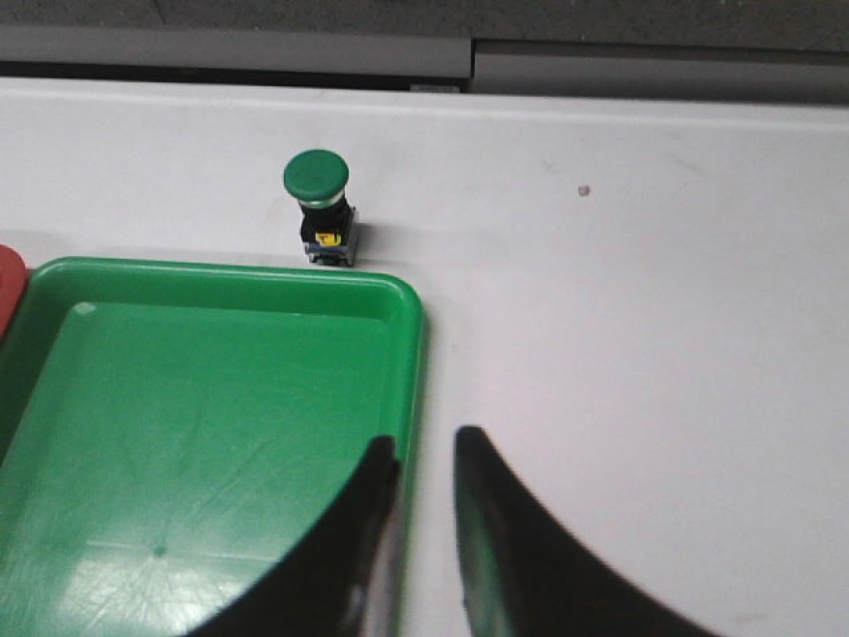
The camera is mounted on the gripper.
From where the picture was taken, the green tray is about 388 mm away.
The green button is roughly 36 mm across.
